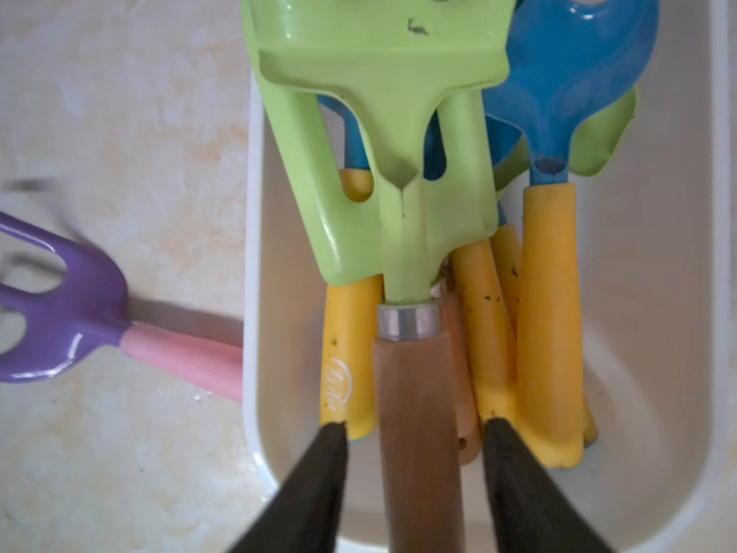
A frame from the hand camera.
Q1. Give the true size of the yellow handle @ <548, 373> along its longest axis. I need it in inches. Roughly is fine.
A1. 4 in.

